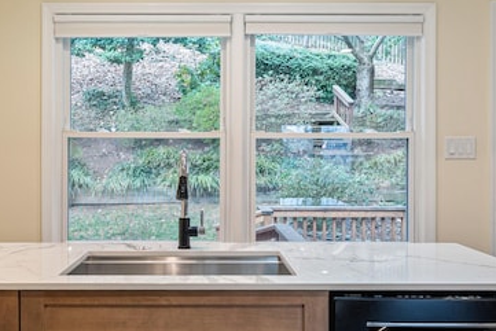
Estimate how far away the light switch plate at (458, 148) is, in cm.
332.0
